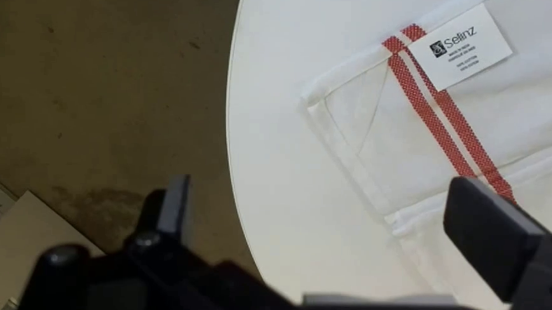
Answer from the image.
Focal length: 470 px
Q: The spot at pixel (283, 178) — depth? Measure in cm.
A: 40.5 cm
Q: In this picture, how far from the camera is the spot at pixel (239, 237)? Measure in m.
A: 1.498 m
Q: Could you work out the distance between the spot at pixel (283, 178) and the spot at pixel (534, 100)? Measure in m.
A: 0.193 m
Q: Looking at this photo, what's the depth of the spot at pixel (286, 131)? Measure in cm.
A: 38.0 cm
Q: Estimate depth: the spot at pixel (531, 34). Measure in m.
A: 0.321 m
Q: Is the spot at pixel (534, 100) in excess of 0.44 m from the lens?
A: Nope
